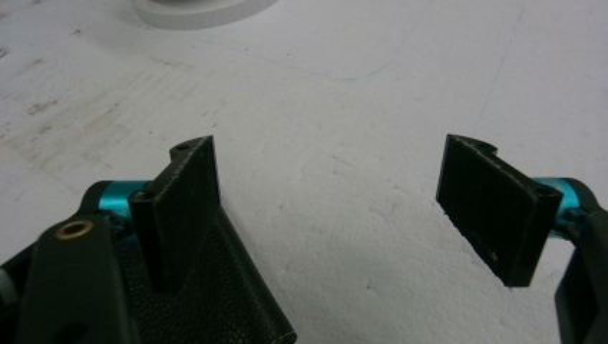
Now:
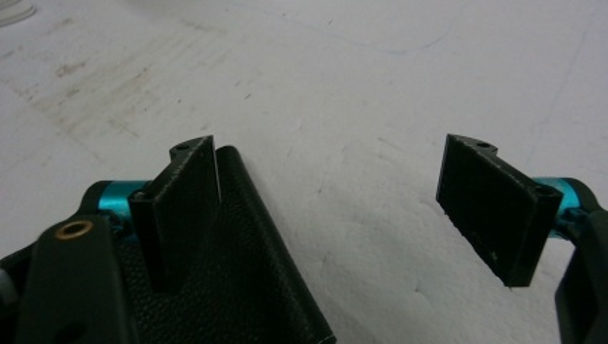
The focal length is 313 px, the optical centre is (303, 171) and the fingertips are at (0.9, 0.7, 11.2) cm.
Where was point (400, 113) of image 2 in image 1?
[351, 134]
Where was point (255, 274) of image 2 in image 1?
[223, 283]
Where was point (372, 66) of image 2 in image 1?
[326, 93]
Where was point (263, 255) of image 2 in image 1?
[229, 266]
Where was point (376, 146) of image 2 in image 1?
[331, 164]
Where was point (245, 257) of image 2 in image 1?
[213, 269]
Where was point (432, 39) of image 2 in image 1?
[377, 67]
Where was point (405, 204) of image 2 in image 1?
[356, 213]
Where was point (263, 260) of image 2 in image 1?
[229, 270]
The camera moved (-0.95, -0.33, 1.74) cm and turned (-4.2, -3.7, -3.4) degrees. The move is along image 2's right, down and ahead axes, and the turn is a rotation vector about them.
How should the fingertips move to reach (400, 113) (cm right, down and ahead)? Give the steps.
Same point in image 1: (351, 134)
Lens distortion: small
Without the rotation = (351, 134) rotated by (4.2, 3.7, 3.4) degrees = (375, 113)
Shift in x = 375 - 400 = -25 px
Pixels from centre = 375 - 303 = 72 px
Depth = (focal length * move right - pixels from centre * move ahead) / shift = (313 * (-0.95) - 72 * 1.74) / (-25) = (-297.35 - 125.28) / (-25) = -422.63 / (-25) = 16.9 cm
Right of the camera = (x - centre x) * depth / focal length = (400 - 303) * 16.9 / 313 = 5.2 cm
Down from the camera = (y - centre y) * depth / focal length = (113 - 171) * 16.9 / 313 = -3.1 cm
From the fingertips = (right, down, depth) - fingertips = (5.2, -3.1, 16.9) - (0.9, 0.7, 11.2) = (4.3, -3.8, 5.7) cm
Would the fingertips close on that exact spot? no
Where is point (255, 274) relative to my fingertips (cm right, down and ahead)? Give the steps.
Same point in image 1: (223, 283)
Lens distortion: small
Without the rotation = (223, 283) rotated by (4.2, 3.7, 3.4) degrees = (240, 252)
Shift in y = 252 - 274 = -22 px
Pixels from centre = 252 - 171 = 81 px
Depth = (focal length * move down - pixels from centre * move ahead) / shift = (313 * (-0.33) - 81 * 1.74) / (-22) = (-103.29 - 140.94) / (-22) = -244.23 / (-22) = 11.1 cm
Right of the camera = (x - centre x) * depth / focal length = (255 - 303) * 11.1 / 313 = -1.7 cm
Down from the camera = (y - centre y) * depth / focal length = (274 - 171) * 11.1 / 313 = 3.7 cm
From the fingertips = (right, down, depth) - fingertips = (-1.7, 3.7, 11.1) - (0.9, 0.7, 11.2) = (-2.6, 3.0, -0.1) cm
Would the fingertips close on that exact spot? no
